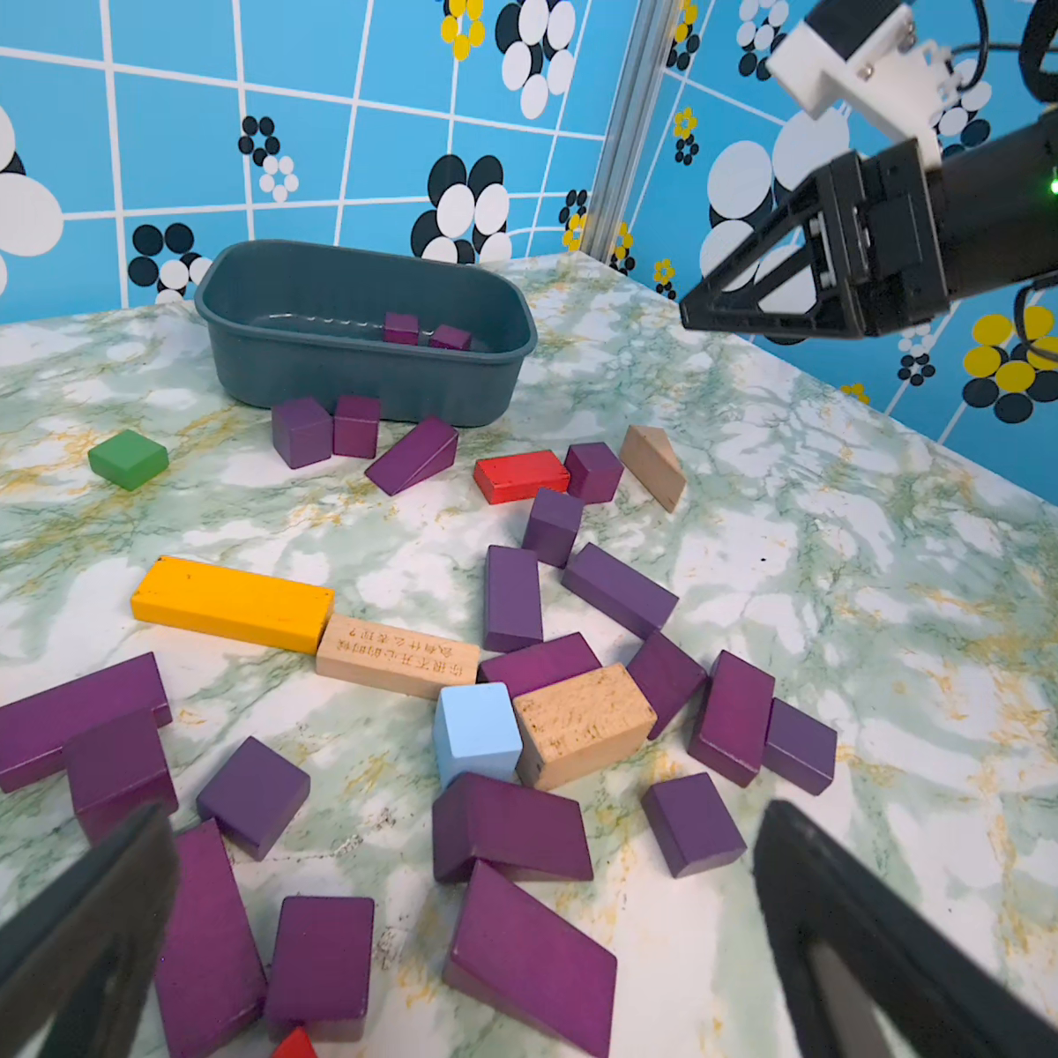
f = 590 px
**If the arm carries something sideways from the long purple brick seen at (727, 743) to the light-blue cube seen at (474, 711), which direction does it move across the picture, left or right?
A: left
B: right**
A

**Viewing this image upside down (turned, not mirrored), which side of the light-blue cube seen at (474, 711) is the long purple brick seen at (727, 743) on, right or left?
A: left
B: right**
A

